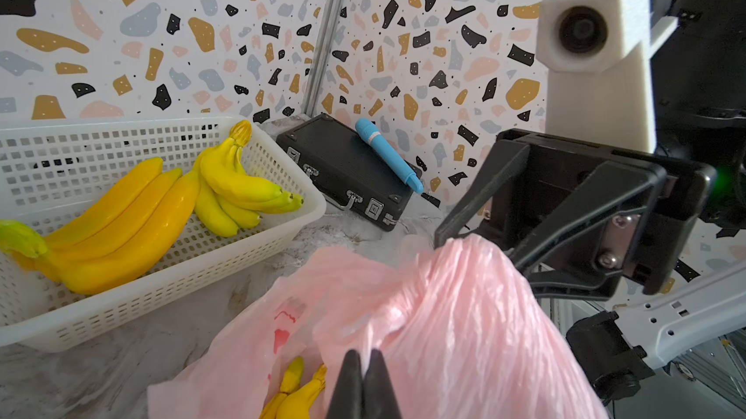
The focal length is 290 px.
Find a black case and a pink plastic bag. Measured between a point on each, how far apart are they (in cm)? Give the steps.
Black case: at (343, 166), depth ≈ 59.4 cm
Pink plastic bag: at (489, 381), depth ≈ 9.4 cm
Difference in the image plane ≈ 14.3 cm
Depth difference = 59.4 − 9.4 = 50.0 cm
Distance = √(difference in the image plane² + depth difference²) = √(14.3² + 50.0²) = 52.0 cm
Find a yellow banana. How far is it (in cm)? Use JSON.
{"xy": [124, 192], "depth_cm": 37.4}
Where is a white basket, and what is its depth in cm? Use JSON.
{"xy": [31, 172], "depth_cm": 34.4}
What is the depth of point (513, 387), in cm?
9.3
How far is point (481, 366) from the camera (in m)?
0.096
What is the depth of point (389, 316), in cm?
10.1
